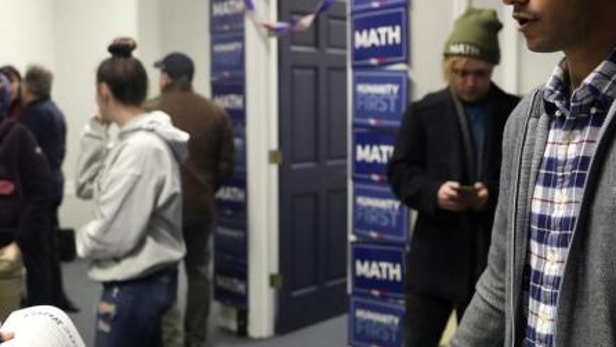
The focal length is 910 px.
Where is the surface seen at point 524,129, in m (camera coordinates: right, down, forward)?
(0.33, -0.07, 1.44)

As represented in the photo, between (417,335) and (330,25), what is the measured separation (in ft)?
9.87

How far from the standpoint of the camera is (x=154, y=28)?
10.2 meters

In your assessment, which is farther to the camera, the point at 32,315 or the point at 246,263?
the point at 246,263

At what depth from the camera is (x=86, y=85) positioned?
8.04 meters

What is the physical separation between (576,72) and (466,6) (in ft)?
10.1

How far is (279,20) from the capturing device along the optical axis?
533 centimetres

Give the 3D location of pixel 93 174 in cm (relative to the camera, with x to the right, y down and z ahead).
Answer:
(-88, 1, 368)

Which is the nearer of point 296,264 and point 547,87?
point 547,87

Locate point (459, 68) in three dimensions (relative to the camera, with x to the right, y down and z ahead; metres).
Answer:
(0.52, -0.36, 3.23)

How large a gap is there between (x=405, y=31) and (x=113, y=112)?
5.88 ft

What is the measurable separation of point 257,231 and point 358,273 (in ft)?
2.90

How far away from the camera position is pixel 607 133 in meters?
1.21

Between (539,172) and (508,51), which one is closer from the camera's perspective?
(539,172)

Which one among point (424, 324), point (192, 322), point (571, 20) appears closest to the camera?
point (571, 20)

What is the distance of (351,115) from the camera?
4720 millimetres

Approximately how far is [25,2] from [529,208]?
22.1 ft

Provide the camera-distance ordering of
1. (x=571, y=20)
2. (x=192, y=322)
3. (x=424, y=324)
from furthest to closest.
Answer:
(x=192, y=322) > (x=424, y=324) > (x=571, y=20)

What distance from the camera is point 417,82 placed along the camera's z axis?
173 inches

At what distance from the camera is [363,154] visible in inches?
183

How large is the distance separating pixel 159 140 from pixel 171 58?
214cm

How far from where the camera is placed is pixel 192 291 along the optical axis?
5.09 metres

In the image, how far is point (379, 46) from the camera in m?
4.51
